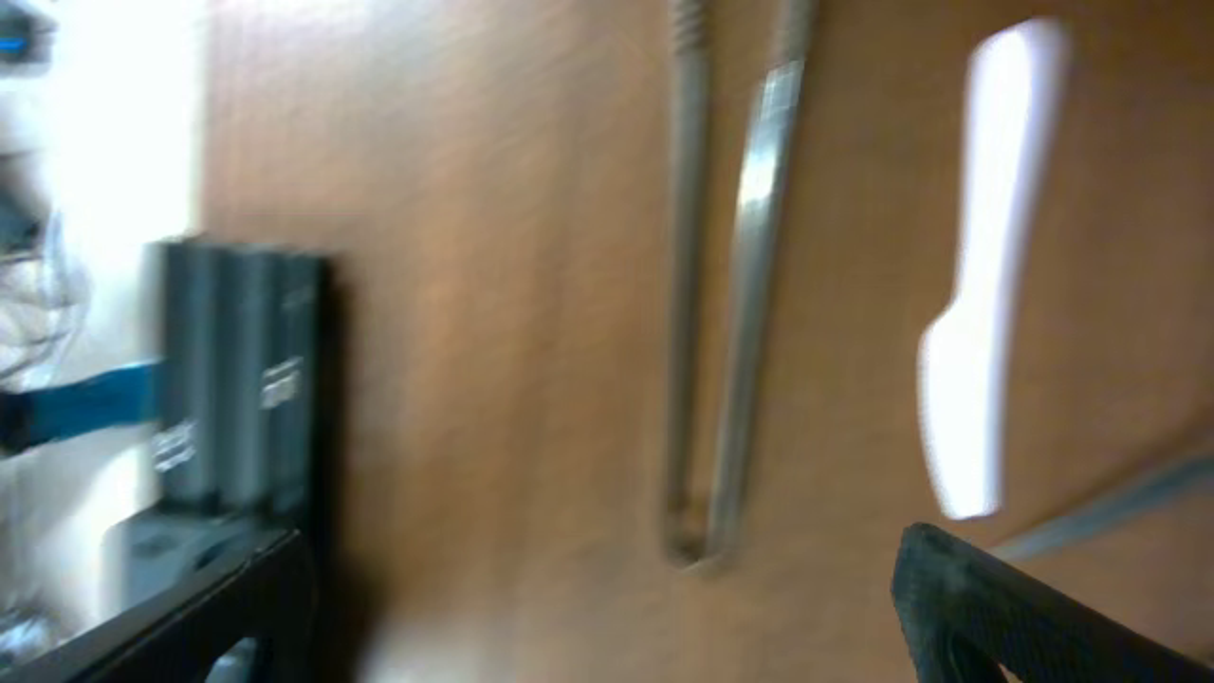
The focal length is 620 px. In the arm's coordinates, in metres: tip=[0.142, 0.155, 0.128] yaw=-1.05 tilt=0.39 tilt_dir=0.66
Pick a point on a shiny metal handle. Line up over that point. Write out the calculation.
Shiny metal handle: pixel (697, 551)
Where the gripper would land: (628, 405)
Error right in the picture ~ 0.027 m
Error up in the picture ~ -0.057 m
Picture right, in the arm's axes = (cos(yaw), sin(yaw)) = (cos(-1.05), sin(-1.05)) = (0.498, -0.867)
Picture up, in the arm's axes = (-sin(yaw), cos(yaw)) = (0.867, 0.498)
Move = error right * picture right + error up * picture up = 0.027 * (0.498, -0.867) + (-0.057) * (0.867, 0.498) = (-0.036, -0.052) m
Goal = tip + move = (0.142, 0.155) + (-0.036, -0.052) = (0.106, 0.103) m
Length of the move = sqrt((-0.036)**2 + (-0.052)**2) = 0.063 m
Lined up already (within 0.02 m)? 0.063 >= 0.02, so no
